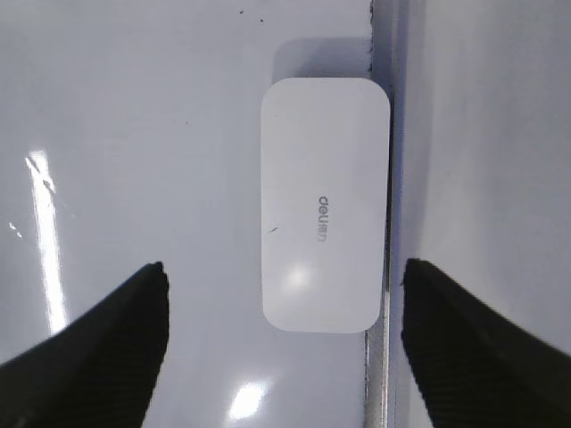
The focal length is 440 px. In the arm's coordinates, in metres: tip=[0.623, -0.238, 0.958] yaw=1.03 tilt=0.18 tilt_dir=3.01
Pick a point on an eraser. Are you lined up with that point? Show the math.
Eraser: pixel (326, 203)
Where the gripper would land: (293, 201)
Gap right in the picture: about 0.016 m
Gap up in the picture: about -0.001 m
Picture right, in the arm's axes = (cos(yaw), sin(yaw)) = (cos(1.03), sin(1.03)) = (0.515, 0.857)
Picture up, in the arm's axes = (-sin(yaw), cos(yaw)) = (-0.857, 0.515)
Move = gap right * picture right + gap up * picture up = 0.016 * (0.515, 0.857) + (-0.001) * (-0.857, 0.515) = (0.009, 0.013) m
Goal = tip + move = (0.623, -0.238) + (0.009, 0.013) = (0.632, -0.225) m
Distance to move = sqrt(0.009^2 + 0.013^2) = 0.016 m
Lined up (within 0.02 m)? 0.016 < 0.02, so yes
